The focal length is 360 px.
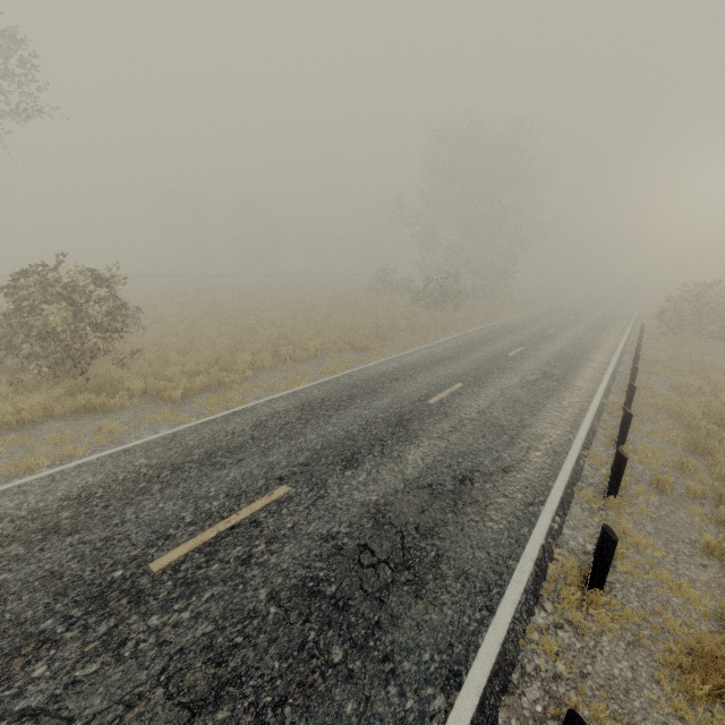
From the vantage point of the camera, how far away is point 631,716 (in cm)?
355

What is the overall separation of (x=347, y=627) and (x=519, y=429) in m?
6.53

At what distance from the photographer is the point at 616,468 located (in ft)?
21.6

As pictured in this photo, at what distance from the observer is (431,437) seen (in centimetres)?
824

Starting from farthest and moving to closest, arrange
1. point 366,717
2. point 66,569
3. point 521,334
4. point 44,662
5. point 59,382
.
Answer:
1. point 521,334
2. point 59,382
3. point 66,569
4. point 44,662
5. point 366,717

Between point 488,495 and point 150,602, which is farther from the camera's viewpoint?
point 488,495

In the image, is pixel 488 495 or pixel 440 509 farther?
pixel 488 495

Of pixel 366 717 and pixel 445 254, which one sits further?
pixel 445 254

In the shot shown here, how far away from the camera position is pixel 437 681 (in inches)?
142

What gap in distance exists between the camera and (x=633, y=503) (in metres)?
6.75

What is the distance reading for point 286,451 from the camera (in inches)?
290

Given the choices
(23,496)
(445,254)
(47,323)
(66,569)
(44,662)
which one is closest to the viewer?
(44,662)

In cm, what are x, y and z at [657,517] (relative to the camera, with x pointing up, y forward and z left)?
(-272, 639, -520)

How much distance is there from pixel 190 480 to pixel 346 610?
3582mm

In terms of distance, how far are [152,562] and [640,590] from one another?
6.51 meters

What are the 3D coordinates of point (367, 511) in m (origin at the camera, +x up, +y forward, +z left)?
(-2.38, 5.78, -0.08)

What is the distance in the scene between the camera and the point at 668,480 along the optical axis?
7.21 meters

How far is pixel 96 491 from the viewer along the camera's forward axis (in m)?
5.97

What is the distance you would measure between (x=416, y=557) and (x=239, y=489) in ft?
10.1
